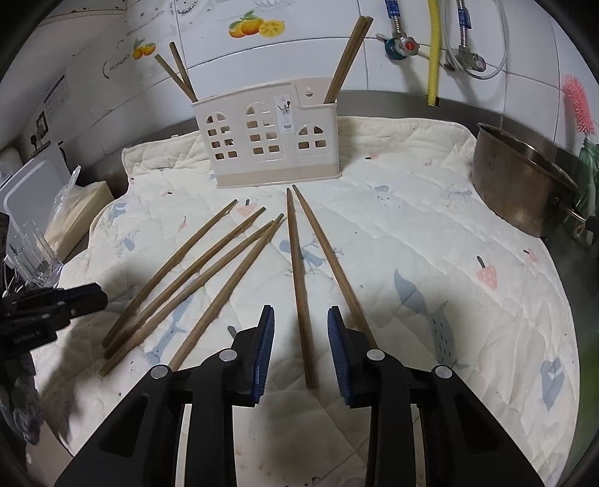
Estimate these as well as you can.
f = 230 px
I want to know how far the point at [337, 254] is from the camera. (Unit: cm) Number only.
20.3
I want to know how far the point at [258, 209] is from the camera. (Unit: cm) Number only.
27.1
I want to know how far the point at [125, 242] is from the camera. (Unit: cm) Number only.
27.4
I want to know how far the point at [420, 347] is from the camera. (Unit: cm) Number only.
12.9
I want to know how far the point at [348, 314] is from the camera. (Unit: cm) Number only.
15.9
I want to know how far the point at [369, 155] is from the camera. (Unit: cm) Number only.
35.1
